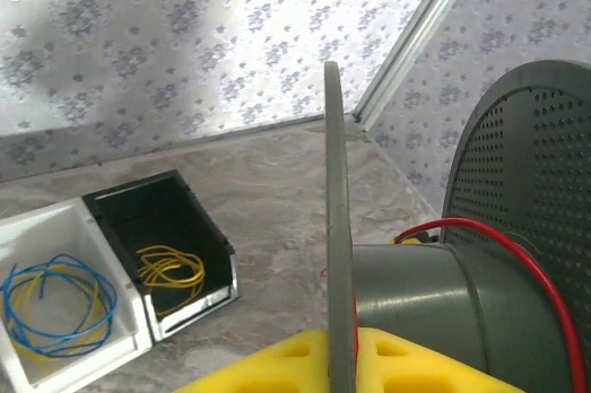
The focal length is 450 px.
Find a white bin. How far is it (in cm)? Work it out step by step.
Pixel: (88, 372)
Endpoints: (17, 216), (93, 379)
Size in pixels = sqrt((93 - 17)^2 + (379 - 216)^2) = 180 px
Actual size ≈ 18.5 cm
Distance = focal length * actual size / size in pixels = 450 * 18.5 / 180 = 46.2 cm
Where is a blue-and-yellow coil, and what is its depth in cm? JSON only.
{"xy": [48, 305], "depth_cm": 48.1}
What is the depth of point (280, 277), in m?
0.64
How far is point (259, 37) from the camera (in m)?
0.65
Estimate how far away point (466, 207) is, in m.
0.20
